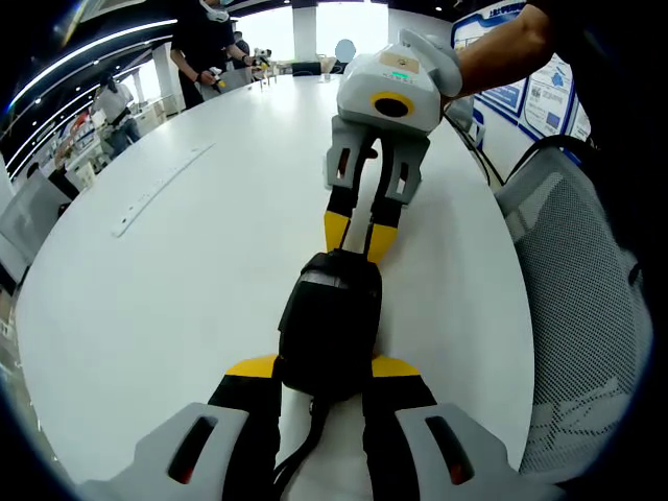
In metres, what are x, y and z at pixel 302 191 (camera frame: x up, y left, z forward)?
(0.084, 0.037, 0.281)

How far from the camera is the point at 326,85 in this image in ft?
2.959

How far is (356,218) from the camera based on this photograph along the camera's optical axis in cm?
25.1

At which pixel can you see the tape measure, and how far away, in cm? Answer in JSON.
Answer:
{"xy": [329, 325], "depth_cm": 8.5}

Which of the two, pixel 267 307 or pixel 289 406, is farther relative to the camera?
pixel 267 307

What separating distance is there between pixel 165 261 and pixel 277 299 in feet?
0.502

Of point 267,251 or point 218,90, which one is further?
point 218,90

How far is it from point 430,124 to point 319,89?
0.975 m

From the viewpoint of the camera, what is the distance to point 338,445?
11.4 cm

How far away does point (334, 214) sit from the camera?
180mm

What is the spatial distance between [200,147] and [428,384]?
579 mm

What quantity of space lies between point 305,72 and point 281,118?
1333mm

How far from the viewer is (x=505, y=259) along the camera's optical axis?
0.714 feet

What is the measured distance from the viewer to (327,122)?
466mm

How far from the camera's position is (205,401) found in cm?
12.6

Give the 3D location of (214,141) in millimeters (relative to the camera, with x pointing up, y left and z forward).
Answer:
(269, 274, 421)

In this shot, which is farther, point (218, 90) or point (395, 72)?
point (218, 90)

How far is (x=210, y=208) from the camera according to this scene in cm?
26.4
